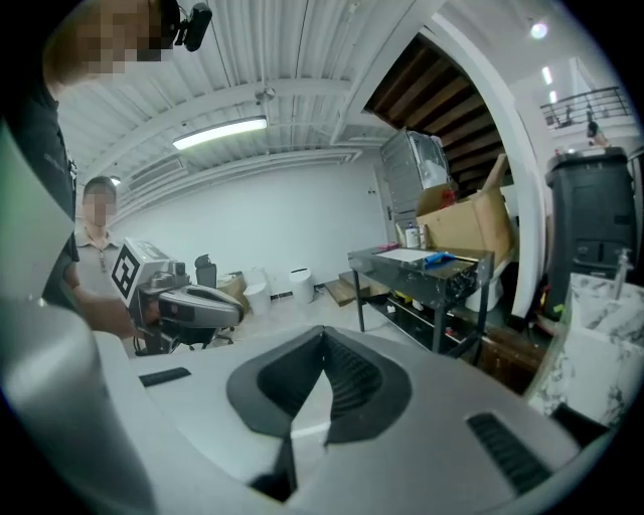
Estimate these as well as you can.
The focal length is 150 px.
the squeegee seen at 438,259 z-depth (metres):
0.64
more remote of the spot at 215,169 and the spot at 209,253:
spot at 209,253
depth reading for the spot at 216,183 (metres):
2.36
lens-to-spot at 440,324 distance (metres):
0.50
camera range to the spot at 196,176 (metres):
1.99
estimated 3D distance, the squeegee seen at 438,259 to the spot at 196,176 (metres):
3.35
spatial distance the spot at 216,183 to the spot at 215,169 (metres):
0.36
